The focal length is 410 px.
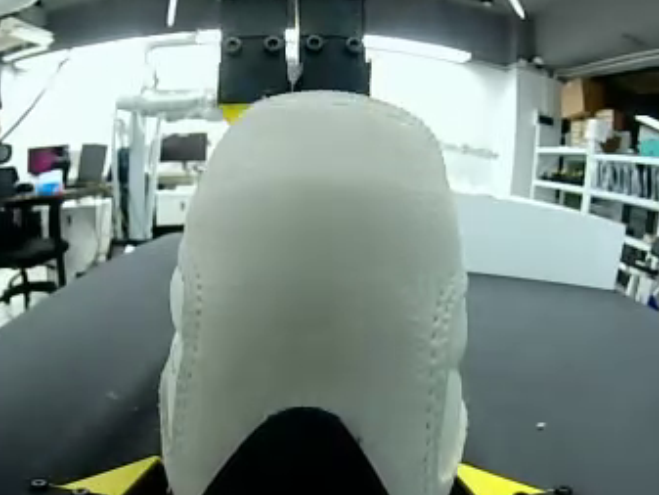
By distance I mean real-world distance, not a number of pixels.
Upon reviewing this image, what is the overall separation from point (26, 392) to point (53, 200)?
1938mm

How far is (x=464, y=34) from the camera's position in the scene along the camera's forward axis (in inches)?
173.80

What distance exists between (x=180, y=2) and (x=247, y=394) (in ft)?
17.271

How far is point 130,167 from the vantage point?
206.3 cm

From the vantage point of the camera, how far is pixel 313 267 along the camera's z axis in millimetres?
73

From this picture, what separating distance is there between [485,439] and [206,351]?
0.148 metres

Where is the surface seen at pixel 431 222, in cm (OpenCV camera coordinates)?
(2.0, -0.5, 7.9)

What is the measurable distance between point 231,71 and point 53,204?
85.98 inches

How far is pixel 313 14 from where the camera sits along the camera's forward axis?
0.406ft

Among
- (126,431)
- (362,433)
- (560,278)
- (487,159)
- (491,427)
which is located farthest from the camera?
(487,159)

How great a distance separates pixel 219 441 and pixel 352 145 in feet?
0.203

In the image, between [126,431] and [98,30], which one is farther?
[98,30]

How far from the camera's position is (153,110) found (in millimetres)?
1831

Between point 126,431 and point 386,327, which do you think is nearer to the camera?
point 386,327

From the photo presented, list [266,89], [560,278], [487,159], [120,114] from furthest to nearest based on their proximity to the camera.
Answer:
[487,159] → [120,114] → [560,278] → [266,89]

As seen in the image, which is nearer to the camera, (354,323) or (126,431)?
(354,323)

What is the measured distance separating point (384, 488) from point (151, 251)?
0.487 metres

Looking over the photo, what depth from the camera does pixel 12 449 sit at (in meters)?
0.120

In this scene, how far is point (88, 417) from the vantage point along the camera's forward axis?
5.96 inches

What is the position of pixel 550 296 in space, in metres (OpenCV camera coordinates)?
(0.255, 0.047, 0.428)

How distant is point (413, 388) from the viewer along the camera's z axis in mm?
73

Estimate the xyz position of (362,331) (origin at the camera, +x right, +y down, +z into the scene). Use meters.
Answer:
(0.006, 0.015, 0.073)

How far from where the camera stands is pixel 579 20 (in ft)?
11.594
